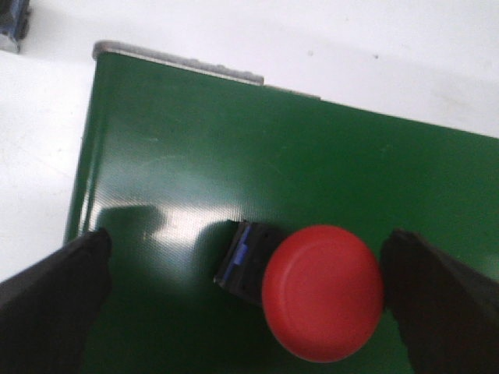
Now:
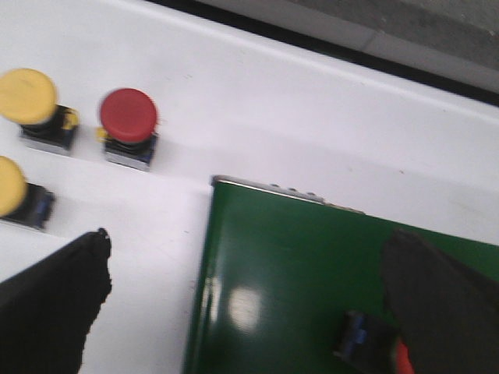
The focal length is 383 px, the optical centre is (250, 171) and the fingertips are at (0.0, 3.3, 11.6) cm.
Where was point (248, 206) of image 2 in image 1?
[147, 87]
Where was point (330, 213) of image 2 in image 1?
[268, 96]
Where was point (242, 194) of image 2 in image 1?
[138, 69]
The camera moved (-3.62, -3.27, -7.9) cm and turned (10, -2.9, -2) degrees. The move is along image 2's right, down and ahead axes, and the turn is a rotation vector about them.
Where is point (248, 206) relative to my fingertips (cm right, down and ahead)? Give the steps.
Same point in image 1: (147, 87)
Lens distortion: small
With the camera's turn undone = (147, 87) rotated by (-10, 2.9, 2) degrees = (171, 153)
Shift in x = 171 - 248 = -77 px
Pixels from centre = 171 - 250 = -79 px
Depth = (focal length × move right - pixels from centre × move ahead) / shift = (383 × (-3.62) - (-79) × (-7.9)) / (-77) = (-1386.46 - 624.1) / (-77) = -2010.56 / (-77) = 26.1 cm
Right of the camera = (x - centre x) × depth / focal length = (248 - 250) × 26.1 / 383 = -0.1 cm
Down from the camera = (y - centre y) × depth / focal length = (206 - 171) × 26.1 / 383 = 2.4 cm
Offset = (right, down, depth) - fingertips = (-0.1, 2.4, 26.1) - (0.0, 3.3, 11.6) = (-0.1, -0.9, 14.5) cm
If I closed now, would that point be between the fingertips? no
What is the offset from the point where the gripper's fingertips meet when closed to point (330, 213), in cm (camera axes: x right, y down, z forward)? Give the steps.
Same point in image 1: (268, 96)
Lens distortion: small
With the camera's turn undone = (268, 96) rotated by (-10, 2.9, 2) degrees = (288, 165)
Shift in y = 165 - 213 = -48 px
Pixels from centre = 165 - 171 = -6 px
Depth = (focal length × move down - pixels from centre × move ahead) / shift = (383 × (-3.27) - (-6) × (-7.9)) / (-48) = (-1252.41 - 47.4) / (-48) = -1299.81 / (-48) = 27.1 cm
Right of the camera = (x - centre x) × depth / focal length = (330 - 250) × 27.1 / 383 = 5.7 cm
Down from the camera = (y - centre y) × depth / focal length = (213 - 171) × 27.1 / 383 = 3.0 cm
Offset = (right, down, depth) - fingertips = (5.7, 3.0, 27.1) - (0.0, 3.3, 11.6) = (5.7, -0.3, 15.5) cm
If I closed now, would that point be between the fingertips? no
